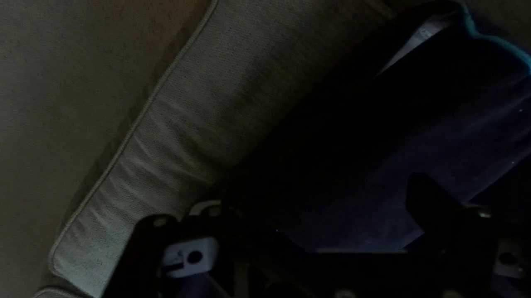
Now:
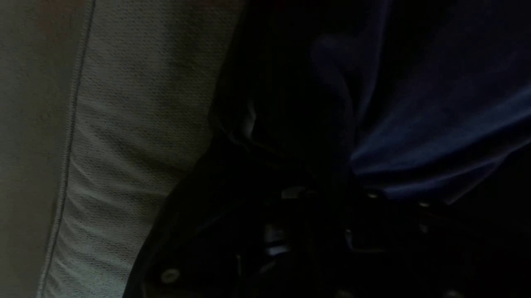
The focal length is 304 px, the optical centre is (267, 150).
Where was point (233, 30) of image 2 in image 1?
[287, 85]
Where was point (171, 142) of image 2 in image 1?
[220, 144]
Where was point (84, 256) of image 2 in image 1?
[119, 211]
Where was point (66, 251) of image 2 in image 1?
[104, 204]
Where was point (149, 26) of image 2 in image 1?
[233, 66]
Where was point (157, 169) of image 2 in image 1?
[203, 160]
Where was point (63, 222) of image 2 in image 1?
[108, 181]
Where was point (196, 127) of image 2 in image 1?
[241, 138]
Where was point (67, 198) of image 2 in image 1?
[118, 164]
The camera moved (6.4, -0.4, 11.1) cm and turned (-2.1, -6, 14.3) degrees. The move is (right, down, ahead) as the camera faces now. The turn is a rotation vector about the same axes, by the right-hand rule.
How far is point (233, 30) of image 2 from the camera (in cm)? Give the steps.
Match in image 1: (287, 85)
Lens distortion: small
Corrected for the turn = (287, 85) rotated by (2.1, 6, -14.3) degrees = (301, 66)
Disparity in x = 301 - 233 = 68 px
Pixels from centre = 301 - 267 = 34 px
Depth = (focal length × move right - pixels from centre × move ahead) / disparity = (304 × 6.4 - 34 × 11.1) / 68 = (1945.6 - 377.4) / 68 = 1568.2 / 68 = 23.1 cm
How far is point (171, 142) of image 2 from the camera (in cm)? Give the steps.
Match in image 1: (220, 144)
Lens distortion: small
Corrected for the turn = (220, 144) rotated by (2.1, 6, -14.3) degrees = (250, 141)
Disparity in x = 250 - 171 = 79 px
Pixels from centre = 250 - 267 = -17 px
Depth = (focal length × move right - pixels from centre × move ahead) / disparity = (304 × 6.4 - (-17) × 11.1) / 79 = (1945.6 - (-188.7)) / 79 = 2134.3 / 79 = 27.0 cm
